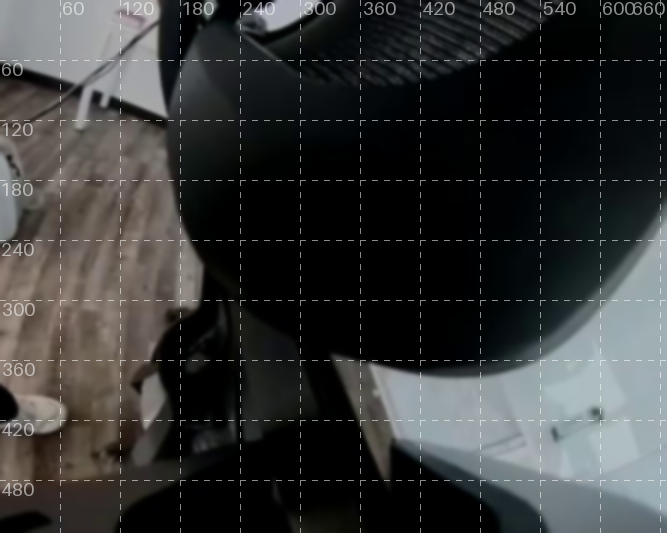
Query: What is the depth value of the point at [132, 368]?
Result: 0.844 meters
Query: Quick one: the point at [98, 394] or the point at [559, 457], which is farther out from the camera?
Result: The point at [559, 457]
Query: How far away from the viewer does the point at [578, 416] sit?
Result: 0.839 meters
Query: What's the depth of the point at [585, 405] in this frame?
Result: 0.843 meters
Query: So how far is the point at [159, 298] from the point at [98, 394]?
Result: 0.510 meters
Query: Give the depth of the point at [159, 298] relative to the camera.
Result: 1.120 meters
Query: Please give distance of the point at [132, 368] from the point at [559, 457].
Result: 1.895 meters
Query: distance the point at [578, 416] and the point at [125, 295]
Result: 2.117 meters
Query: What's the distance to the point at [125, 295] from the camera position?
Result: 1.012 meters
